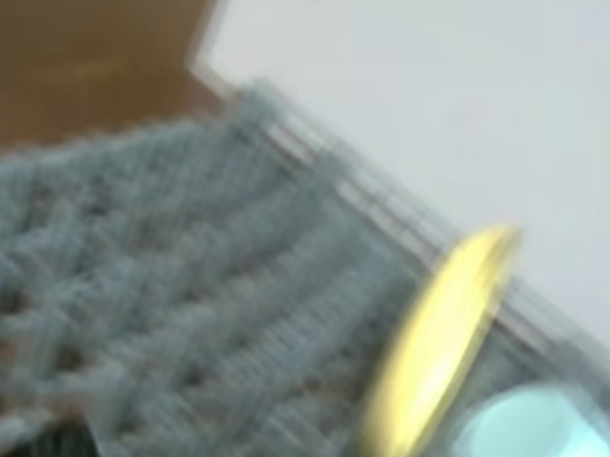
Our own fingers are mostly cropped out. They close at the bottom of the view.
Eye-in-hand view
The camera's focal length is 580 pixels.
the yellow plate at column 445, row 327 forward separation from the jaw tips along the approach axis - 19.0 centimeters.
the yellow plate at column 445, row 327 left/right of gripper - Right.
